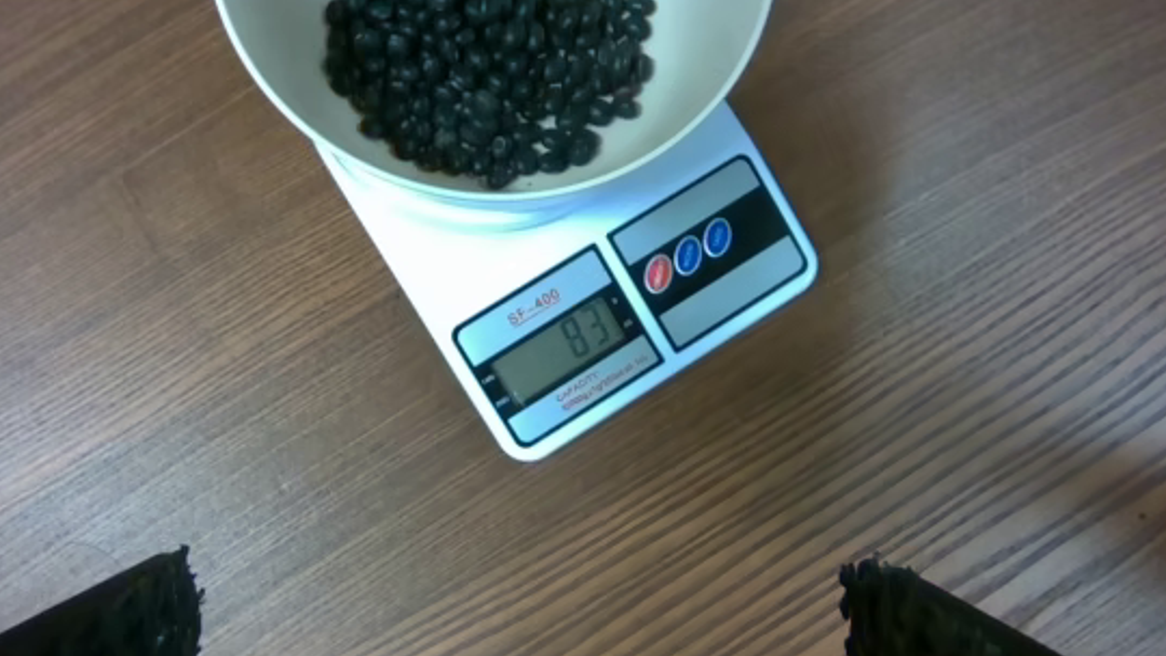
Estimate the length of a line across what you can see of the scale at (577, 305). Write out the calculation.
Actual size ≈ 15.0 cm
Edges: (420, 314), (737, 121)
Size in the image = √((737 − 420)² + (314 − 121)²) = 371 px
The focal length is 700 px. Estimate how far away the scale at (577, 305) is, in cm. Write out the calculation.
Distance = focal length × actual size / size in the image = 700 × 15.0 / 371 = 28.3 cm
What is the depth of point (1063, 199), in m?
0.316
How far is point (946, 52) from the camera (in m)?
0.318
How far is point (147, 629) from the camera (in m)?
0.083
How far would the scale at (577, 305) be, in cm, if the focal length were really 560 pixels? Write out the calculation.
Distance = focal length × actual size / size in the image = 560 × 15.0 / 371 = 22.6 cm
